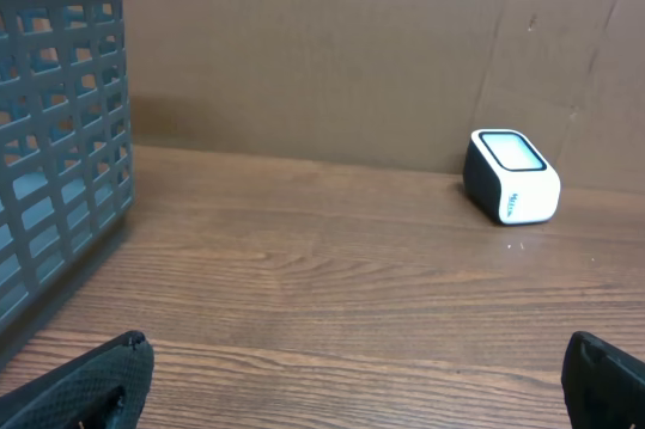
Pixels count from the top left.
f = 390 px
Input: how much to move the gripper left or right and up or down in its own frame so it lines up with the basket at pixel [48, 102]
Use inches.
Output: left by 8.2 in, up by 1.0 in
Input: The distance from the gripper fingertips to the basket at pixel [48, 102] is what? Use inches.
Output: about 11.4 in
